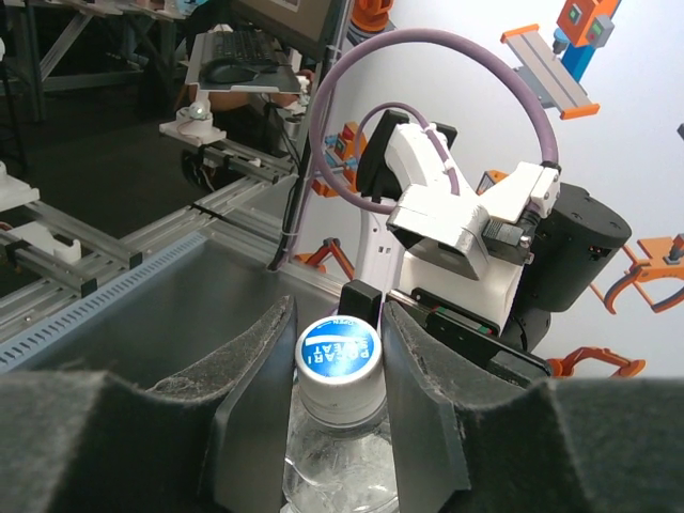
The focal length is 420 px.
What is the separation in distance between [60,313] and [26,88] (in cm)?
310.3

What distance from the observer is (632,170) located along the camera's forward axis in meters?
0.671

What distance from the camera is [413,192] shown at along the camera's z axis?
0.193m

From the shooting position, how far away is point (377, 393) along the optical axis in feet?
0.444

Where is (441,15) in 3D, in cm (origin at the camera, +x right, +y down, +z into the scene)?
(15.7, -38.5, 67.1)

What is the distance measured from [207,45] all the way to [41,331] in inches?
22.75

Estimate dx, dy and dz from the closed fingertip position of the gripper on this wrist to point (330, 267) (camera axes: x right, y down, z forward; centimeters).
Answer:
(-2.8, 1.0, 80.8)

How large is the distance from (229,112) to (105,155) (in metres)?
1.813

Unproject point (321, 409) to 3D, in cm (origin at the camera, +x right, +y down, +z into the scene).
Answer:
(-0.7, 4.9, 13.4)

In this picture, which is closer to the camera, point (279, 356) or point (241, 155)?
point (279, 356)

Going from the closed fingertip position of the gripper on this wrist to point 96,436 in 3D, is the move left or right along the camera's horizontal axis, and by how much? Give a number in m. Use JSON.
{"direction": "left", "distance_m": 0.019}

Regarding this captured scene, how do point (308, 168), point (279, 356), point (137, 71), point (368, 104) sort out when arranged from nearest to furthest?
1. point (279, 356)
2. point (368, 104)
3. point (308, 168)
4. point (137, 71)

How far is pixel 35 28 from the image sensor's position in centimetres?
280.1

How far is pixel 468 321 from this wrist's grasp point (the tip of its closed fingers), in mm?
85

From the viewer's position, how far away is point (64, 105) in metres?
3.274

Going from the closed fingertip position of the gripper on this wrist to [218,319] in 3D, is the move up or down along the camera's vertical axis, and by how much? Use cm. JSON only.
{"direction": "down", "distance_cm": 9.6}

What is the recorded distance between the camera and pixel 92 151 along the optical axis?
2.787m

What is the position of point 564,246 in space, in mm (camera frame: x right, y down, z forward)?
(119, -5, 226)

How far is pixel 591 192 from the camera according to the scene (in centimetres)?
70.6

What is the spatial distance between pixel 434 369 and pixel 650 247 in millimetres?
802

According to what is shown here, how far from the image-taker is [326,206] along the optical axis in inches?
35.45

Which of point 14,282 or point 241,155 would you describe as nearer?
point 14,282

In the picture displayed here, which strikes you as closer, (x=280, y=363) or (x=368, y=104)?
(x=280, y=363)

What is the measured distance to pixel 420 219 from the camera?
0.186 m

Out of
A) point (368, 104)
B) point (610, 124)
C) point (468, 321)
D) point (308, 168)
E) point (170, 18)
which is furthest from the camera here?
point (170, 18)

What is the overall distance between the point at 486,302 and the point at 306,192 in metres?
0.705

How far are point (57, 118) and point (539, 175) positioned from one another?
3.759 metres
